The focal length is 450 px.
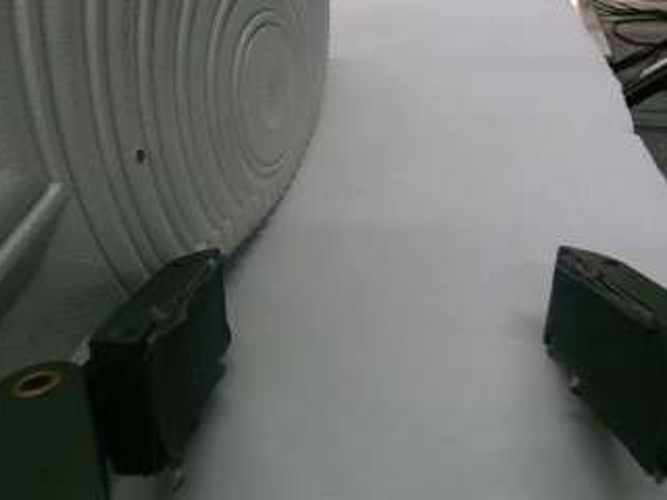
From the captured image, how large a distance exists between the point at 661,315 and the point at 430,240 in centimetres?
6.6

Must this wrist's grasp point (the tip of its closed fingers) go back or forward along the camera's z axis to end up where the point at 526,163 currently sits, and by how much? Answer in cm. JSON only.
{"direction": "forward", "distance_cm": 2.7}

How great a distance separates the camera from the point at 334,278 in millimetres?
120

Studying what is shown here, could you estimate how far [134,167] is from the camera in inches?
3.12

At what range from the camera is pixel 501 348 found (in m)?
0.102

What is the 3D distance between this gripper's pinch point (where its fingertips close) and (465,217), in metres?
0.034

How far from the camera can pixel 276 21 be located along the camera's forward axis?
11.7 cm

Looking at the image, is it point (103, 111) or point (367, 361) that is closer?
point (103, 111)

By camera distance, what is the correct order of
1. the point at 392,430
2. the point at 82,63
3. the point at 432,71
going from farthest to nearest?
the point at 432,71, the point at 392,430, the point at 82,63

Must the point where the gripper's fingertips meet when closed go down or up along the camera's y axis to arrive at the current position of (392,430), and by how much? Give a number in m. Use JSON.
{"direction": "down", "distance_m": 0.031}

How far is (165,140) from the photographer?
8.6cm

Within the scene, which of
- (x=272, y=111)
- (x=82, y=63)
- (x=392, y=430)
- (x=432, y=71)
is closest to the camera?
(x=82, y=63)

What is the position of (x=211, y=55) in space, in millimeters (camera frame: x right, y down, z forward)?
(-25, -40, 94)

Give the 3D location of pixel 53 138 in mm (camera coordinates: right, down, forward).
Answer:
(-39, -16, 64)

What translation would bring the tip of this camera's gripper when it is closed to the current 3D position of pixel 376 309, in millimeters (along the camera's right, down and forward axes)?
(-2, 8, 1)

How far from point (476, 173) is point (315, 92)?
2.49 inches

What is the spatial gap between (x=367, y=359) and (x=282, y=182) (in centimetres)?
6.2

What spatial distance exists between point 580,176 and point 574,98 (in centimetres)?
4.1

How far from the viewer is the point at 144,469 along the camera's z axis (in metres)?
0.064

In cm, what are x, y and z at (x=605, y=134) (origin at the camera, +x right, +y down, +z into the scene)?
(8.9, -3.8, 14.4)

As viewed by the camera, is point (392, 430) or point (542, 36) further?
point (542, 36)

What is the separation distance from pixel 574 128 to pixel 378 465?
124 mm

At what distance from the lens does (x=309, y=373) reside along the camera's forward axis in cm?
10.4

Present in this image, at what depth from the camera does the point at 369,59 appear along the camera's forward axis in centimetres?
19.0

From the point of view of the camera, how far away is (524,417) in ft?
0.302

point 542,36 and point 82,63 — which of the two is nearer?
point 82,63

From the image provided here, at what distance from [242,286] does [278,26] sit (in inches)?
2.73
